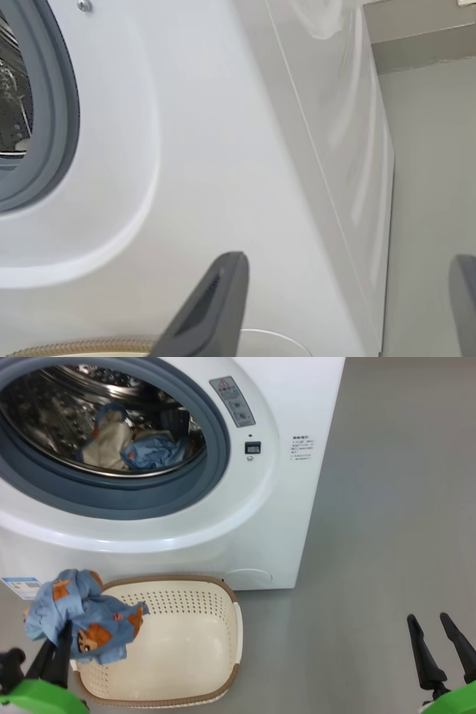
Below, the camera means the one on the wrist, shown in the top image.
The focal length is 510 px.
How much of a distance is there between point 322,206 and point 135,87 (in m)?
0.158

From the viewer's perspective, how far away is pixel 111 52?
341mm

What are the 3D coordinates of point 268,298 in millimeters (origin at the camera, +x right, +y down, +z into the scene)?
(27, 102, 432)

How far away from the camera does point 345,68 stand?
20.06 inches

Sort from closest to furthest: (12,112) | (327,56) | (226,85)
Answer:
(226,85), (327,56), (12,112)

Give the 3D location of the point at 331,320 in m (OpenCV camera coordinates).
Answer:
(0.081, 0.123, 0.432)

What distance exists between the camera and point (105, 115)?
0.378 meters

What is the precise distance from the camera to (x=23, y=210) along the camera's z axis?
47.0cm

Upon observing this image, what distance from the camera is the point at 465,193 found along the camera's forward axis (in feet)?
2.174

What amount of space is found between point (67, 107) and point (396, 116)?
64.9 centimetres

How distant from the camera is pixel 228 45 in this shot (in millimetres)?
293

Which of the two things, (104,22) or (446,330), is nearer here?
(104,22)

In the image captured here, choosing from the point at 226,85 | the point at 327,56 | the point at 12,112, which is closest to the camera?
the point at 226,85

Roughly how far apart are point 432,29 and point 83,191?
0.746 meters

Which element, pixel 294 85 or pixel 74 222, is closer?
pixel 294 85

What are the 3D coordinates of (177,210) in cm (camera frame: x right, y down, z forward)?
(-4.3, 2.4, 39.1)

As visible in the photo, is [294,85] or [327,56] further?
[327,56]

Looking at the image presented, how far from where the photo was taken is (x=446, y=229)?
24.60 inches

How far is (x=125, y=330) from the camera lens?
520 mm

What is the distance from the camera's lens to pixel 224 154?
13.59 inches

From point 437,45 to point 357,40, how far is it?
42.9 cm

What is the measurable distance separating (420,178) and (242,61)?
510mm

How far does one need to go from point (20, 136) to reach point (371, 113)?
387 millimetres
